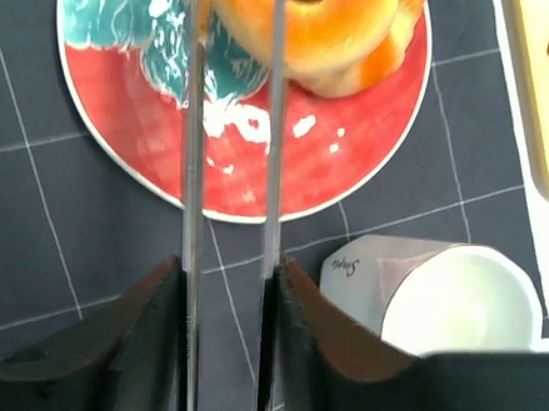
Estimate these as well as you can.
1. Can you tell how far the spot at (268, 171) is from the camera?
From the viewpoint of this photo, the spot at (268, 171) is 29.4 cm away.
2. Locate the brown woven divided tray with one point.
I can't spot any brown woven divided tray.
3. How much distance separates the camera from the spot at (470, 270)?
The depth of the spot at (470, 270) is 22.8 cm.
